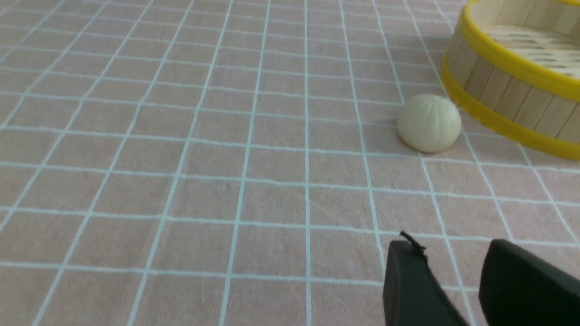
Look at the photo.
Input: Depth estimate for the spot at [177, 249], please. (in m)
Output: 0.255 meters
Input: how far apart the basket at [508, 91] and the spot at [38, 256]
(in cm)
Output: 37.4 centimeters
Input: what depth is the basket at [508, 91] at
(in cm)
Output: 35.5 centimeters
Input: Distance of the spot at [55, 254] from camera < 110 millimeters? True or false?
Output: false
